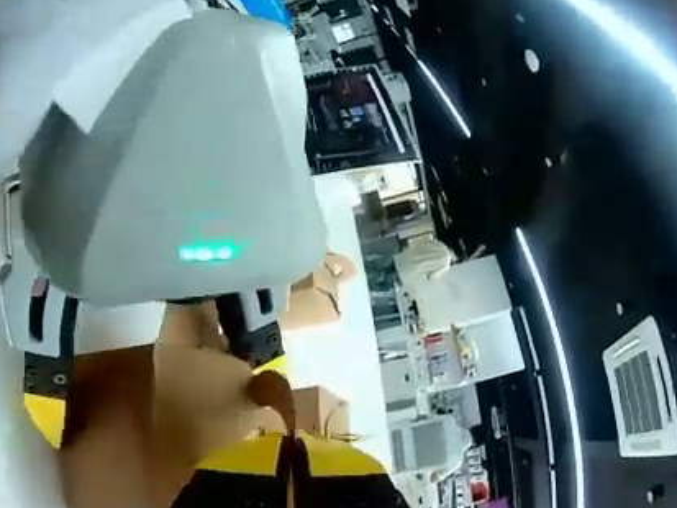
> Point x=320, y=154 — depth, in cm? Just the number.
66
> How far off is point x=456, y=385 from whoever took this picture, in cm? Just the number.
366
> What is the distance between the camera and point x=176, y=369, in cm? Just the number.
13
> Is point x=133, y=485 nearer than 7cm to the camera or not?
no
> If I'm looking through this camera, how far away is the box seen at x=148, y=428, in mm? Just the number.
108
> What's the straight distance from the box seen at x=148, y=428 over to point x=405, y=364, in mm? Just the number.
3282
